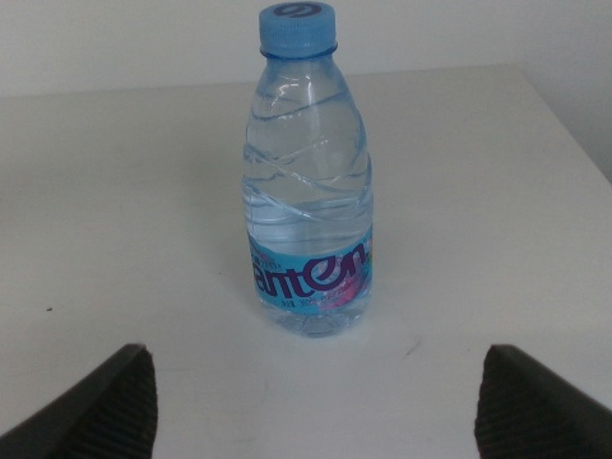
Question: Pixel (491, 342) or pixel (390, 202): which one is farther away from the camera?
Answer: Pixel (390, 202).

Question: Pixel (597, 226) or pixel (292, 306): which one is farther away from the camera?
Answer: Pixel (597, 226).

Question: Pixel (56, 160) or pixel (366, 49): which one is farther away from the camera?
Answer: Pixel (366, 49).

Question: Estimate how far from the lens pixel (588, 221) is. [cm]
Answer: 39.7 cm.

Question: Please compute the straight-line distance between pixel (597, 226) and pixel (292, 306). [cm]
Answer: 22.6 cm.

